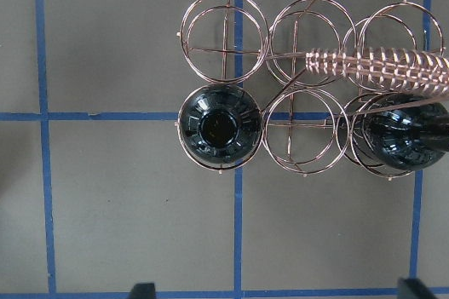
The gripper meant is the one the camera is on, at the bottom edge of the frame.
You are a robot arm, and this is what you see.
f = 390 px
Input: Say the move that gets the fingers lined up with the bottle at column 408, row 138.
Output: 125 mm to the right, 46 mm up
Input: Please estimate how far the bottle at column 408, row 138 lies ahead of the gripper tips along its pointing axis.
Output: about 176 mm
